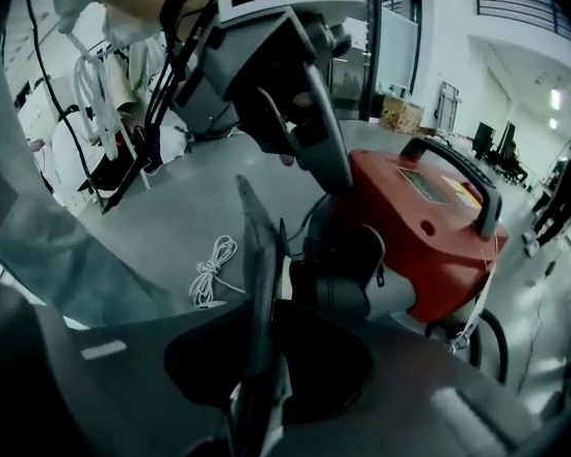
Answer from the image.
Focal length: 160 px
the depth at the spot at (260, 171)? 107.7 centimetres
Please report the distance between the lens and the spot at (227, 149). 138.2 centimetres
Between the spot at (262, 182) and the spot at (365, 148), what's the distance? 113.4 centimetres
